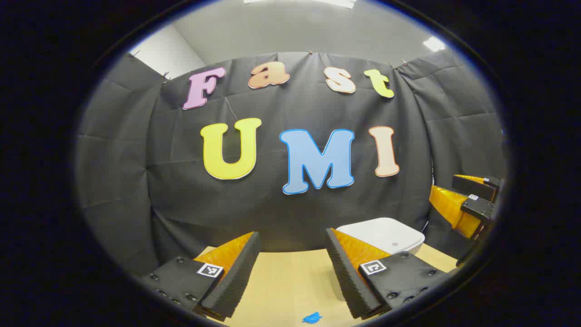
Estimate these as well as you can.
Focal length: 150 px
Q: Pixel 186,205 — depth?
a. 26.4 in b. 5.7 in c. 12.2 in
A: a.
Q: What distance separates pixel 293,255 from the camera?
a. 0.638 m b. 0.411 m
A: a.
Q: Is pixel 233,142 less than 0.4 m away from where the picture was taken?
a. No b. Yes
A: a.
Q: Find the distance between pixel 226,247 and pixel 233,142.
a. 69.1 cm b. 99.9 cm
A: a.
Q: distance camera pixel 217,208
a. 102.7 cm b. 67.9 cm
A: b.
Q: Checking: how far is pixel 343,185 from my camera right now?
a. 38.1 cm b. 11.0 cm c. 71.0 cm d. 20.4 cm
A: c.
